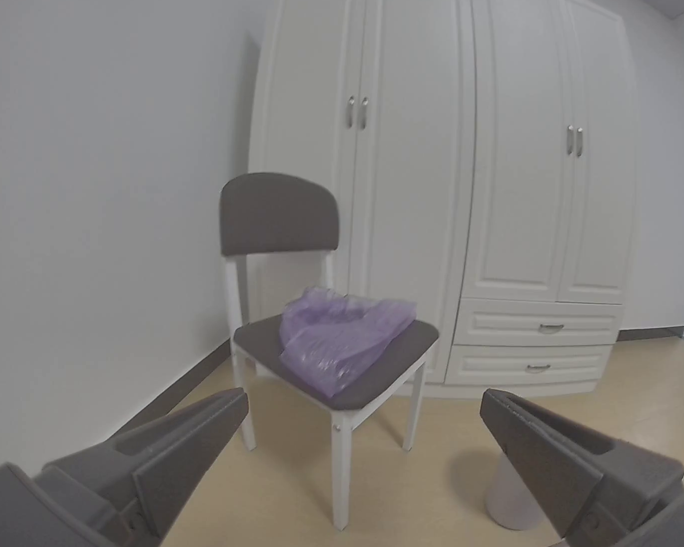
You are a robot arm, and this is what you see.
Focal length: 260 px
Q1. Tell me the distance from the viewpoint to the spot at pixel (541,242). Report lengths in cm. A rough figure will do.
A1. 76 cm

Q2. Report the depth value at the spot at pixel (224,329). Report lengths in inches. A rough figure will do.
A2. 47 in

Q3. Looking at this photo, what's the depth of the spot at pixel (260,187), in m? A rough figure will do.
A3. 0.61 m

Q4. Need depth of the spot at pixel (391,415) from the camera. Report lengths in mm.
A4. 888 mm

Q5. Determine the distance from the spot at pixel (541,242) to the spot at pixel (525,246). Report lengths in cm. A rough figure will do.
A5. 7 cm

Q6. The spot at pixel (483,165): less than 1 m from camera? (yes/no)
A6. yes

